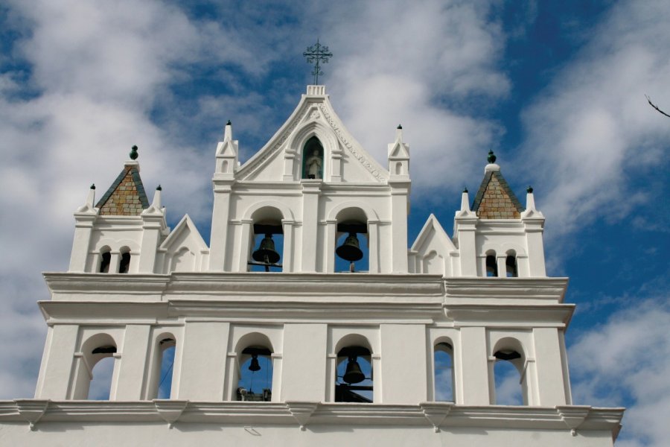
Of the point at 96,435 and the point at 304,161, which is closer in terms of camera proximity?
the point at 96,435

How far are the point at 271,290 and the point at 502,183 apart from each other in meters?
6.64

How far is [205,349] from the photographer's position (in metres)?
25.9

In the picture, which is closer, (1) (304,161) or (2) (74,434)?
(2) (74,434)

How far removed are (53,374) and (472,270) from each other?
9.71m

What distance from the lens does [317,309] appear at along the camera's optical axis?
2630 centimetres

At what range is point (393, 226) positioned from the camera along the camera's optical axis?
27.6m

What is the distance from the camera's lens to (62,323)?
26391mm

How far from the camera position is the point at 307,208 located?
91.9 feet

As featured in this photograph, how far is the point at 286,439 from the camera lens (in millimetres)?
24359

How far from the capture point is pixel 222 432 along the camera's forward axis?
24516 mm

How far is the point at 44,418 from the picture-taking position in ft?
81.4

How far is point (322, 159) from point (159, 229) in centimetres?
456

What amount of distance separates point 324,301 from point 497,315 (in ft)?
12.8

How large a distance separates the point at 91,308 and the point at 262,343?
3.94m

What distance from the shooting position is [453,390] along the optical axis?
1005 inches

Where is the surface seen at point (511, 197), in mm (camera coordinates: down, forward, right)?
(-629, 28641, 4330)

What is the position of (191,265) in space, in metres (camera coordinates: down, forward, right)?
(0.99, 27.39, -3.36)

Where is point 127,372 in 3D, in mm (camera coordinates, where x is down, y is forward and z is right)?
(3256, 25641, -4545)

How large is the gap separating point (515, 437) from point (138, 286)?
9097 millimetres
